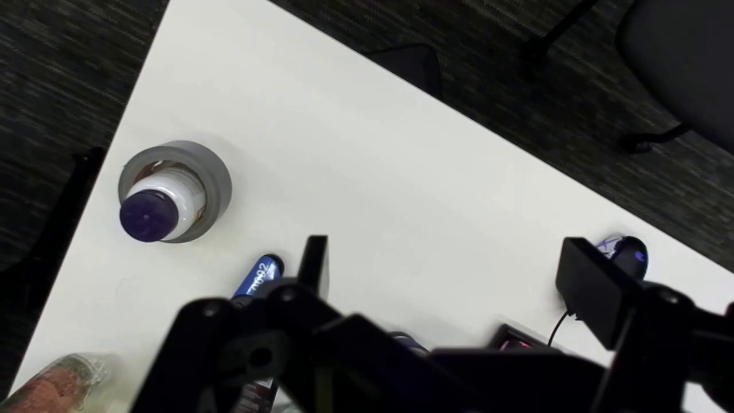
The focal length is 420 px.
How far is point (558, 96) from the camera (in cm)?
126.6
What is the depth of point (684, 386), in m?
0.078
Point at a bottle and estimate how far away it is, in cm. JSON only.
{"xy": [164, 204], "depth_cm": 36.8}
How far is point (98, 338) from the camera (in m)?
0.516
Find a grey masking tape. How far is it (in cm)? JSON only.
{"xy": [187, 152], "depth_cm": 43.6}
